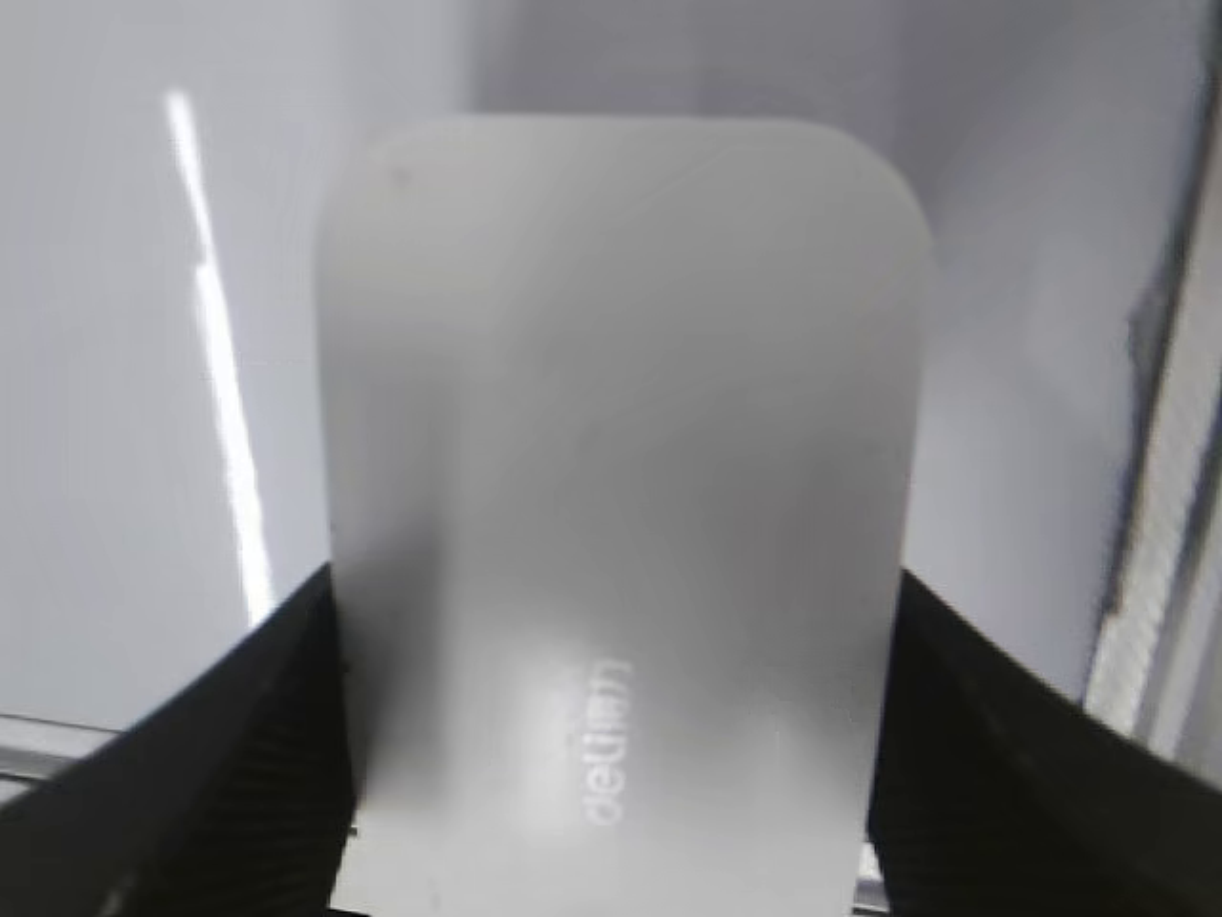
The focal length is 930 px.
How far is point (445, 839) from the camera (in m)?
0.115
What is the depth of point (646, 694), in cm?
10.8
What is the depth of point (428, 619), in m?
0.106
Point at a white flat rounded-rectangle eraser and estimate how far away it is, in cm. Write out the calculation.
Location: (621, 497)
Endpoints: (331, 515), (904, 515)
Size in the image = 904 - 331 = 573 px
Real size ≈ 6.3 cm
Depth = focal length · real size / size in the image = 930 · 6.3 / 573 = 10.2 cm
